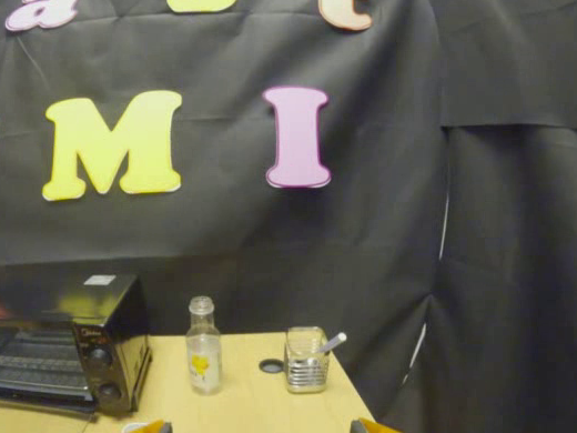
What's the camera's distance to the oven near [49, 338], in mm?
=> about 537 mm
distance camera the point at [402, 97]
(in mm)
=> about 915 mm
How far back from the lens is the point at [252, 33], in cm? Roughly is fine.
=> about 83 cm
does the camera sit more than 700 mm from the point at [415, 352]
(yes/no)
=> yes
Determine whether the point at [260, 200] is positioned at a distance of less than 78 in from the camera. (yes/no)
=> yes
